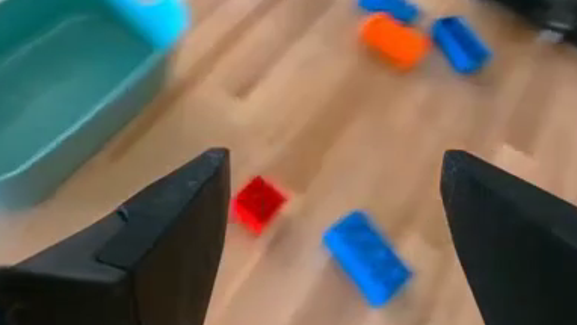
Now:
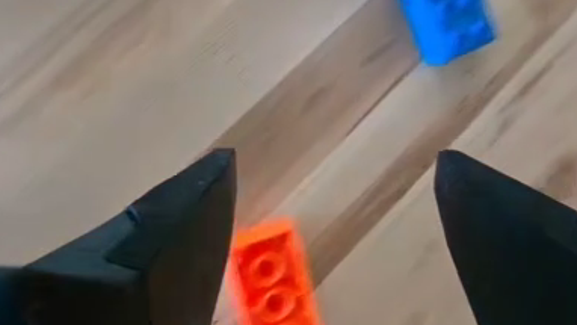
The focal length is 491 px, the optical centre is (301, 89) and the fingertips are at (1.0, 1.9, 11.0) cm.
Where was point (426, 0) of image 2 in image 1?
[359, 262]
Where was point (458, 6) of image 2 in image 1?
[380, 261]
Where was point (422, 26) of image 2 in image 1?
[362, 279]
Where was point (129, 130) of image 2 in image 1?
out of view
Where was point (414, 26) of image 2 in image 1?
[357, 280]
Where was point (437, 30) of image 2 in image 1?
[372, 281]
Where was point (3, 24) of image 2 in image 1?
out of view
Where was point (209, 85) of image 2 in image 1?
out of view
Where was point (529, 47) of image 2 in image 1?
[440, 273]
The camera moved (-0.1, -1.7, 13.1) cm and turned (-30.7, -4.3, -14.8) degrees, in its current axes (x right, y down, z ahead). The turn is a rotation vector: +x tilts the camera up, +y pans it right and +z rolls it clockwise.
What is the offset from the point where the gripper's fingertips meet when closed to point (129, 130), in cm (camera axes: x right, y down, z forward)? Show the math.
Same point in image 1: out of view, so can't triangulate
Depth ≈ 22.0 cm
Right of the camera = (x − centre x) × depth / focal length = (129 − 301) × 22.0 / 491 = -7.7 cm
Down from the camera = (y − centre y) × depth / focal length = (130 − 89) × 22.0 / 491 = 1.8 cm
Offset = (right, down, depth) − fingertips = (-7.7, 1.8, 22.0) − (1.0, 1.9, 11.0) = (-8.7, -0.1, 11.0) cm
If I closed now, would that point be between the fingertips? no
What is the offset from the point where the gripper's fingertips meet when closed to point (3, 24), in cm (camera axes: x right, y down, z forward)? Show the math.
Same point in image 1: out of view, so can't triangulate
Depth ≈ 21.0 cm
Right of the camera ≈ -12.9 cm
Down from the camera ≈ -2.8 cm
Offset = (right, down, depth) − fingertips = (-12.9, -2.8, 21.0) − (1.0, 1.9, 11.0) = (-13.9, -4.7, 10.0) cm
If I closed now, would that point be between the fingertips? no
